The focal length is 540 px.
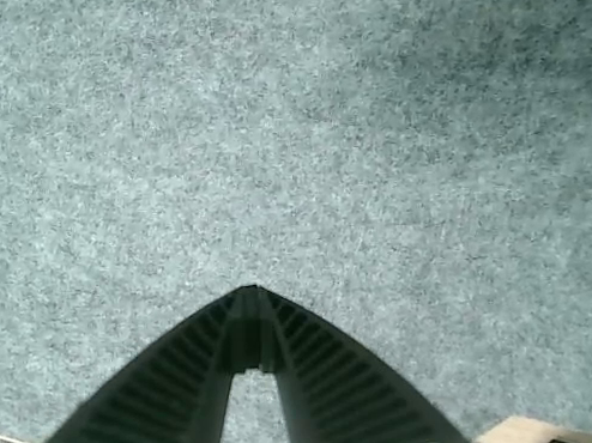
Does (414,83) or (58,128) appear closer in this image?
(414,83)

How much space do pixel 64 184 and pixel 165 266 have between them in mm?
59

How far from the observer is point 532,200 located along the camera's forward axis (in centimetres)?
22.3

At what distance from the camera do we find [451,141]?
0.721 ft

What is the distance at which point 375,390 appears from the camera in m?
0.093

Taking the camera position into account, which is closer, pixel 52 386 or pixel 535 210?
pixel 535 210

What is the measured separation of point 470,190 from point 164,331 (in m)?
0.153

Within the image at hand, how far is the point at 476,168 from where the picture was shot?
0.222 meters

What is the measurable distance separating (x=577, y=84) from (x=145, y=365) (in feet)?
0.628

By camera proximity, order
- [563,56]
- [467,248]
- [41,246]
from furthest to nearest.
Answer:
1. [41,246]
2. [467,248]
3. [563,56]

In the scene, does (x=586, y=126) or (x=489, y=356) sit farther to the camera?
(x=489, y=356)

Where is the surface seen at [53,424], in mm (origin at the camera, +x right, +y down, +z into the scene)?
(-125, 104, 280)

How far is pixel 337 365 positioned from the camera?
100 millimetres

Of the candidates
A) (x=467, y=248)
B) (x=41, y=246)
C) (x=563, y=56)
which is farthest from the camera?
(x=41, y=246)

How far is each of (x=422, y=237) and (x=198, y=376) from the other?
0.153 m

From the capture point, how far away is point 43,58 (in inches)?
9.05

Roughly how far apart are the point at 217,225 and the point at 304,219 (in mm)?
39

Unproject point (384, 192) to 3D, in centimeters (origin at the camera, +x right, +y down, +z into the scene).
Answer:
(3.7, -1.2, 22.8)

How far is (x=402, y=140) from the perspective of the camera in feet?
0.728

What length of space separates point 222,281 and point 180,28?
4.39 inches

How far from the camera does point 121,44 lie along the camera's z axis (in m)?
0.225

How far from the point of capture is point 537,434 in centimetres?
25.0

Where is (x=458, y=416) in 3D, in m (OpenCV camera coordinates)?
(0.074, 0.088, 0.250)
